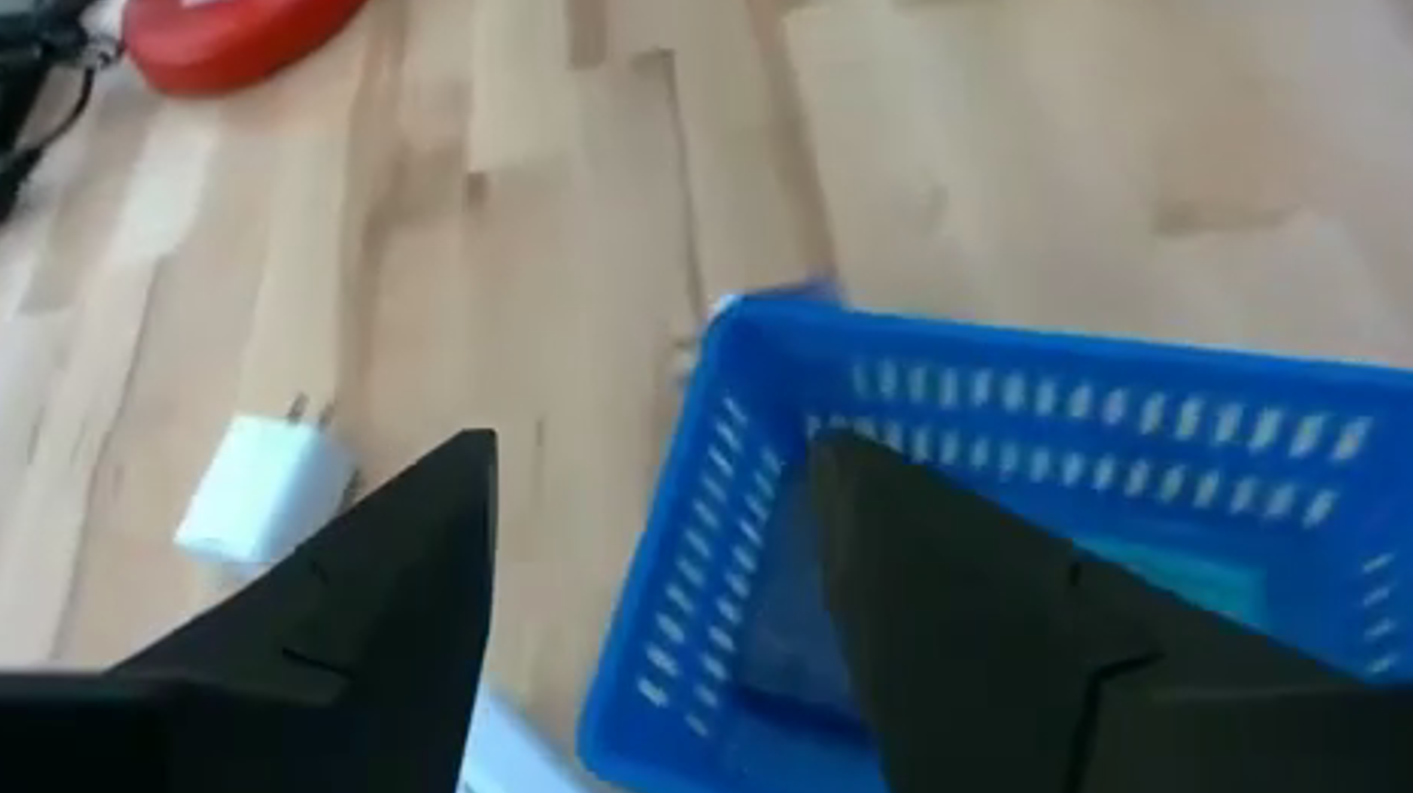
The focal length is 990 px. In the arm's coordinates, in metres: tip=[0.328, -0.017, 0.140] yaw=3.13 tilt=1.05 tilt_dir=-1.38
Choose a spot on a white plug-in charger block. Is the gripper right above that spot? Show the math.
White plug-in charger block: at (268, 496)
Spot straight below the gripper: (831, 763)
Error right in the image: about -0.152 m
Error up in the image: about 0.080 m
Image right, in the arm's axes = (cos(yaw), sin(yaw)) = (cos(3.13), sin(3.13)) = (-1.000, 0.012)
Image up, in the arm's axes = (-sin(yaw), cos(yaw)) = (-0.012, -1.000)
Move = error right * image right + error up * image up = -0.152 * (-1.000, 0.012) + 0.080 * (-0.012, -1.000) = (0.151, -0.082) m
Target = tip + move = (0.328, -0.017) + (0.151, -0.082) = (0.479, -0.099) m
Length of the move = sqrt(0.151^2 + (-0.082)^2) = 0.172 m
Lined up (within 0.02 m)? 0.172 >= 0.02, so no
